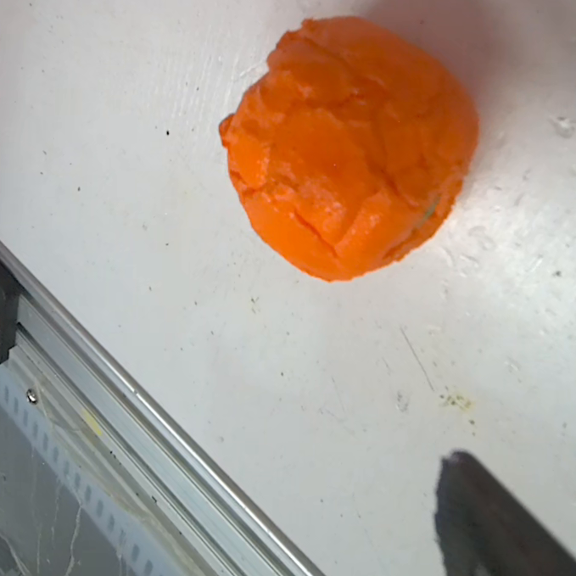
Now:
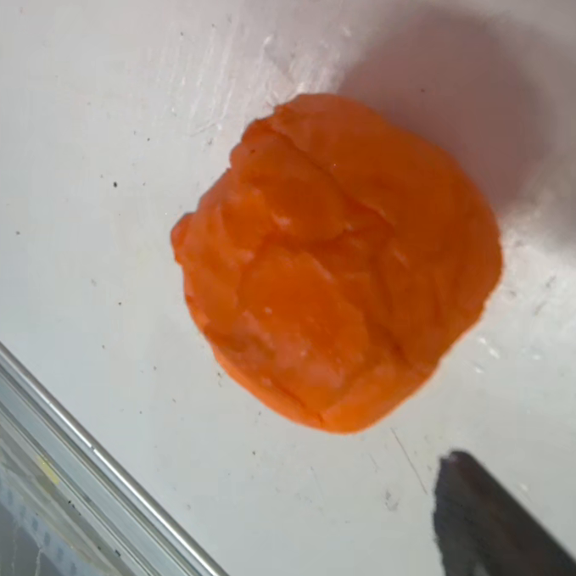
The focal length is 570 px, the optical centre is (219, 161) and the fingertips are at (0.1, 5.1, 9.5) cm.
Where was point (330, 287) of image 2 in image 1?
[340, 132]
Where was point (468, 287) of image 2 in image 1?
[447, 142]
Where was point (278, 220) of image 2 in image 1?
[302, 89]
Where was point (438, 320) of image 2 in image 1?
[422, 164]
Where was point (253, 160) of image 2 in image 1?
[284, 56]
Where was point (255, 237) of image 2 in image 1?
[285, 102]
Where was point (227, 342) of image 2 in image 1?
[261, 191]
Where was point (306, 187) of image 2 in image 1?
[324, 67]
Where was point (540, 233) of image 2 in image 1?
[517, 132]
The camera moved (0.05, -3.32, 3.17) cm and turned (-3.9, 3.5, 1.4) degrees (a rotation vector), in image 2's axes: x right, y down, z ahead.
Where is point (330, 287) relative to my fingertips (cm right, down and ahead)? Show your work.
Same point in image 1: (340, 132)
Lens distortion: small
Corrected for the turn = (340, 132) rotated by (3.9, -3.5, -1.4) degrees = (303, 91)
Parallax in y = 91 − 287 = -196 px
Pixels from centre = 91 − 161 = -70 px
Depth = (focal length × move down − pixels from centre × move ahead) / parallax = (570 × (-3.32) − (-70) × 3.17) / (-196) = (-1892.4 − (-221.9)) / (-196) = -1670.5 / (-196) = 8.5 cm
Right of the camera = (x − centre x) × depth / focal length = (330 − 219) × 8.5 / 570 = 1.7 cm
Down from the camera = (y − centre y) × depth / focal length = (287 − 161) × 8.5 / 570 = 1.9 cm
Offset = (right, down, depth) − fingertips = (1.7, 1.9, 8.5) − (0.1, 5.1, 9.5) = (1.6, -3.2, -1.0) cm
Between the fingers? no
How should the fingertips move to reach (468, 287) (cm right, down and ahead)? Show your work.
Same point in image 1: (447, 142)
Lens distortion: small
Corrected for the turn = (447, 142) rotated by (3.9, -3.5, -1.4) degrees = (408, 99)
Parallax in y = 99 − 287 = -188 px
Pixels from centre = 99 − 161 = -62 px
Depth = (focal length × move down − pixels from centre × move ahead) / parallax = (570 × (-3.32) − (-62) × 3.17) / (-188) = (-1892.4 − (-196.54)) / (-188) = -1695.86 / (-188) = 9.0 cm
Right of the camera ≈ 4.0 cm
Down from the camera ≈ 1.8 cm
Offset = (right, down, depth) − fingertips = (4.0, 1.8, 9.0) − (0.1, 5.1, 9.5) = (3.9, -3.3, -0.5) cm
Between the fingers? no
